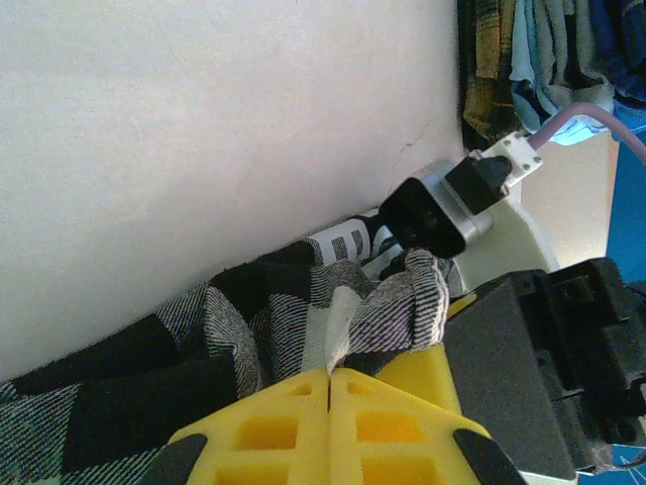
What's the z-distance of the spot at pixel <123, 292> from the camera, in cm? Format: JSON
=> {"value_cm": 11.5}
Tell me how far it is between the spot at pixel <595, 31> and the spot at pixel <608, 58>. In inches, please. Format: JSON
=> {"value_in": 0.8}
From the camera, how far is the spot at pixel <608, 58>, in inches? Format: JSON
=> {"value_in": 10.7}
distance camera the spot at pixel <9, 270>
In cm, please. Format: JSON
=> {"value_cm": 9.1}
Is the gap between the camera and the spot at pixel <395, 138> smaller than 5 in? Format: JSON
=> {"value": false}
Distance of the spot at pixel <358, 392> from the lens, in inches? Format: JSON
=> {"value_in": 3.2}
